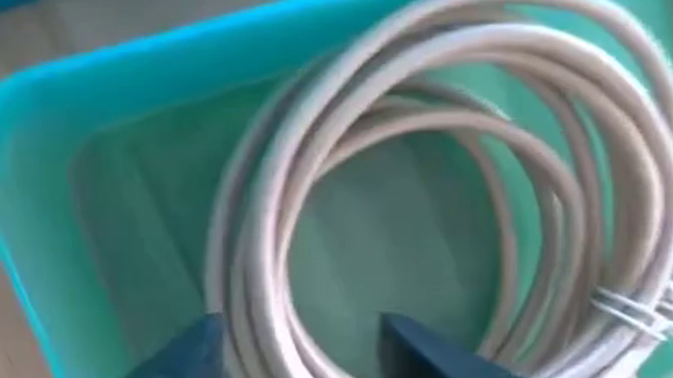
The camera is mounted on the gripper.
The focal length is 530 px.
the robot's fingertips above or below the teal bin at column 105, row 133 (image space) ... below
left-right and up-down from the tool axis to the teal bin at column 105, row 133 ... left: 6.1 cm, up: 2.8 cm
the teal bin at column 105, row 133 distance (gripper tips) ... 10.4 cm
